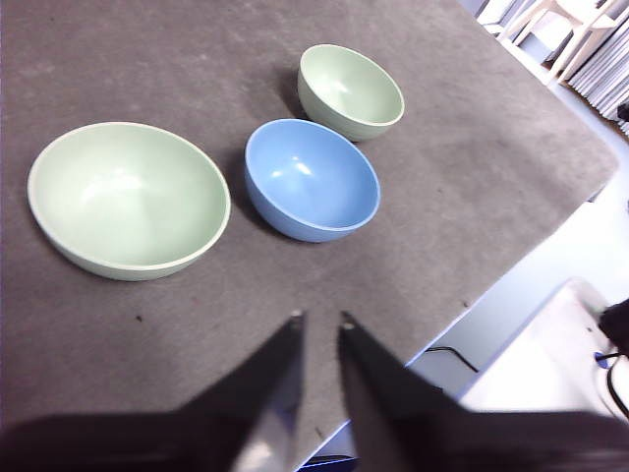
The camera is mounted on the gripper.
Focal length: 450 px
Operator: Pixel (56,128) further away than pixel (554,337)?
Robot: No
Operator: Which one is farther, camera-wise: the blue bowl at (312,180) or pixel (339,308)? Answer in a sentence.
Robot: The blue bowl at (312,180) is deeper.
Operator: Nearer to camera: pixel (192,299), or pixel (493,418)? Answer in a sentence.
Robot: It looks like pixel (493,418) is nearer.
